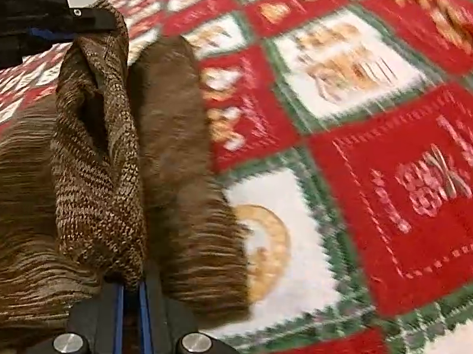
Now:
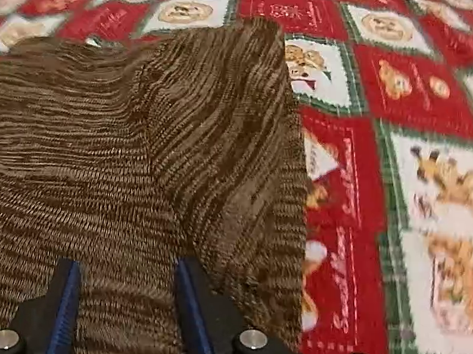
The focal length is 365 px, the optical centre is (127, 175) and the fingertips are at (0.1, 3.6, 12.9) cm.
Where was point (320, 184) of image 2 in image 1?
[229, 86]
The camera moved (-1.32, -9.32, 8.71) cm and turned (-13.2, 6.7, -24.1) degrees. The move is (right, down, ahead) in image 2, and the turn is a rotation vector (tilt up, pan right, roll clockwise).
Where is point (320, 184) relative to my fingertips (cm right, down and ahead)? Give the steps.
Same point in image 1: (229, 86)
Lens distortion: large, but it has little effect on this depth
Without the rotation = (229, 86) rotated by (13.2, -6.7, 24.1) degrees = (237, 42)
Shift in y = 42 - 184 = -142 px
Pixels from centre = 42 - 175 = -133 px
Depth = (focal length × move down - pixels from centre × move ahead) / shift = (365 × (-9.32) - (-133) × 8.71) / (-142) = (-3401.8 - (-1158.43)) / (-142) = -2243.37 / (-142) = 15.8 cm
Right of the camera ≈ 9.3 cm
Down from the camera ≈ 0.4 cm
From the fingertips = (right, down, depth) - fingertips = (9.3, 0.4, 15.8) - (0.1, 3.6, 12.9) = (9.2, -3.2, 2.9) cm
If I closed now, would that point be between the fingertips? no
